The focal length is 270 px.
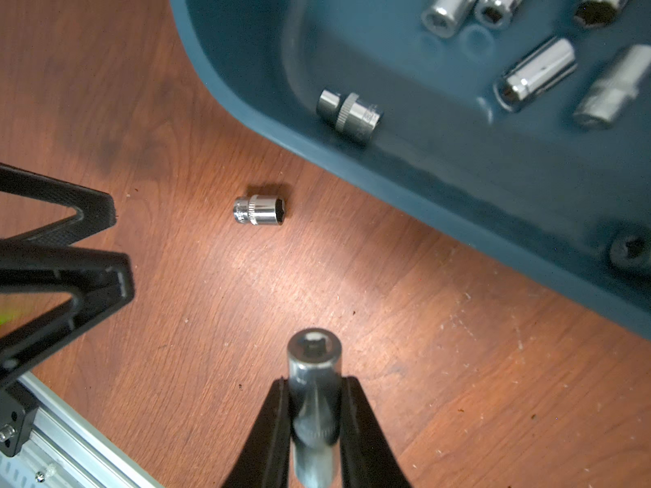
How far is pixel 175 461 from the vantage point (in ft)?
0.707

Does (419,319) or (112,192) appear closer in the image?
(419,319)

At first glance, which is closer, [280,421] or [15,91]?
[280,421]

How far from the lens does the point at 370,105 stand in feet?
0.399

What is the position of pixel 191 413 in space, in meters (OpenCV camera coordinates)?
(-0.100, 0.117, 0.201)

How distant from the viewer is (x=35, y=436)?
247mm

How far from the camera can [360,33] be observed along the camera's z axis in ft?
0.409

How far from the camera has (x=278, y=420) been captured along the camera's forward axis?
0.073 m

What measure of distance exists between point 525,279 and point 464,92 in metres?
0.087

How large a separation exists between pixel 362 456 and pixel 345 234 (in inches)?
3.86

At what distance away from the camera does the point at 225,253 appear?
0.168 metres

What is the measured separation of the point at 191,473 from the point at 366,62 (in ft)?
0.951

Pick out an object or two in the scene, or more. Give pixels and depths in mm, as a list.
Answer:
- loose socket [260, 210]: 143 mm
- clamped socket [314, 359]: 78 mm

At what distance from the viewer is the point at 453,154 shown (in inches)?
5.00

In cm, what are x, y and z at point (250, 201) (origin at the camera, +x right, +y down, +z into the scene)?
(-4.0, -2.1, 14.5)

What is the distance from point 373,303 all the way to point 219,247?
0.098 meters

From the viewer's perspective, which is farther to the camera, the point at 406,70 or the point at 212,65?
the point at 406,70

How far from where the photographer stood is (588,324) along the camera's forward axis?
0.133 meters
